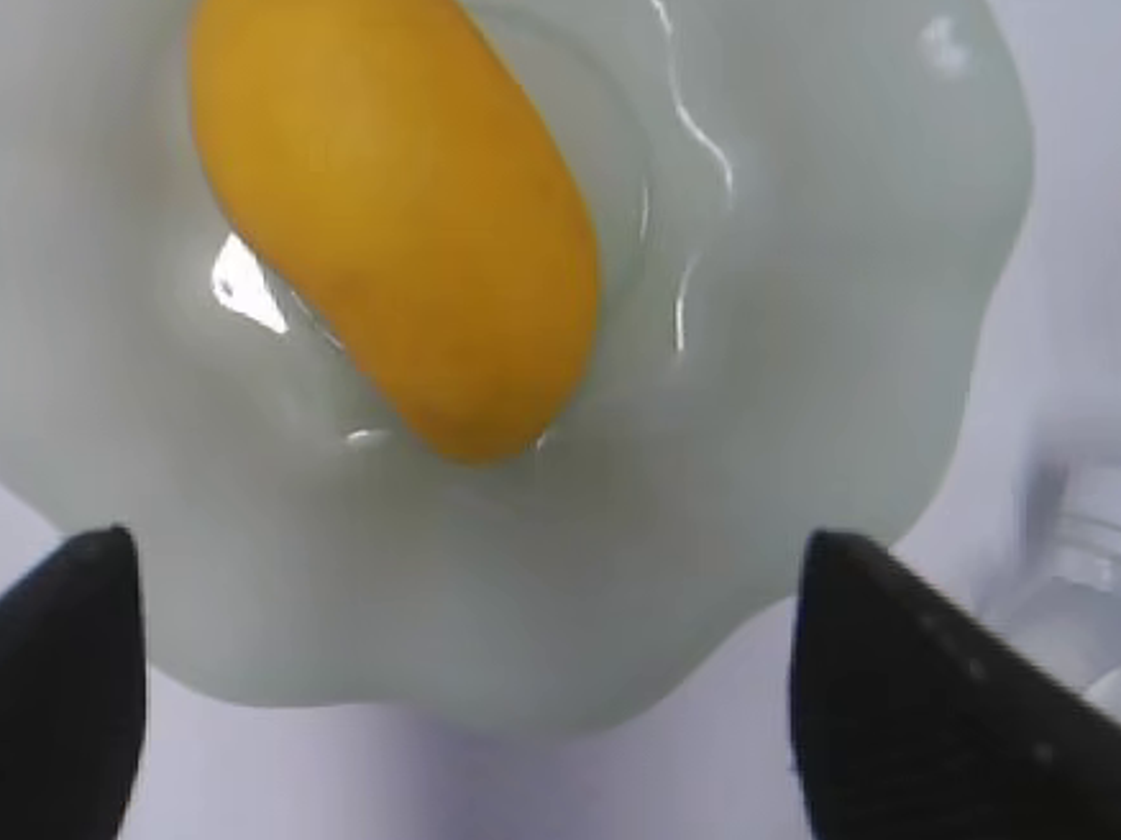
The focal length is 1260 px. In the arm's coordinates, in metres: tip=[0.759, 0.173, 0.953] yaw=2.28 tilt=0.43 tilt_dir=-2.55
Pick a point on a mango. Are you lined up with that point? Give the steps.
Mango: at (377, 152)
Going straight down, the gripper lands at: (411, 489)
Error right in the image ~ -0.009 m
Error up in the image ~ 0.067 m
Image right, in the arm's axes = (cos(yaw), sin(yaw)) = (cos(2.28), sin(2.28)) = (-0.651, 0.759)
Image up, in the arm's axes = (-sin(yaw), cos(yaw)) = (-0.759, -0.651)
Move = error right * image right + error up * image up = -0.009 * (-0.651, 0.759) + 0.067 * (-0.759, -0.651) = (-0.045, -0.050) m
Target = tip + move = (0.759, 0.173) + (-0.045, -0.050) = (0.714, 0.123) m
Length of the move = sqrt((-0.045)**2 + (-0.050)**2) = 0.067 m
Lined up (within 0.02 m)? 0.067 >= 0.02, so no
